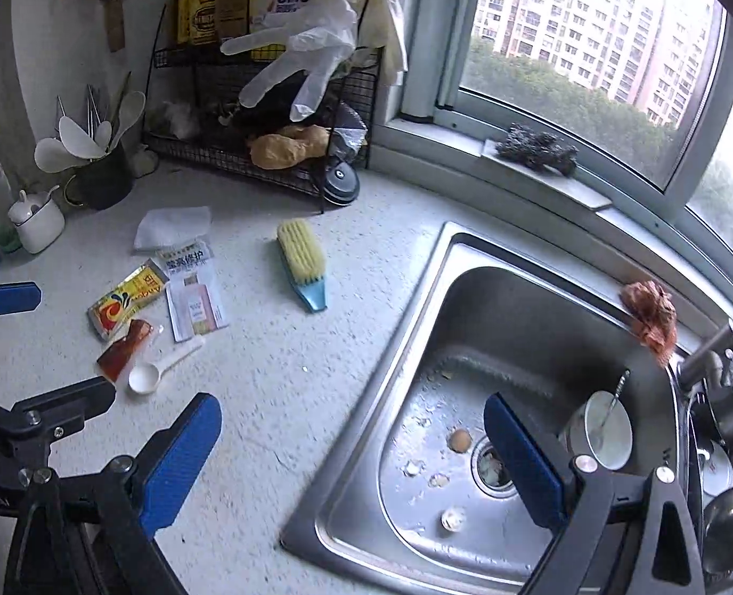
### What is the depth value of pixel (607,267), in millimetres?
418 mm

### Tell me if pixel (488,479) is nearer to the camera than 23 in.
yes

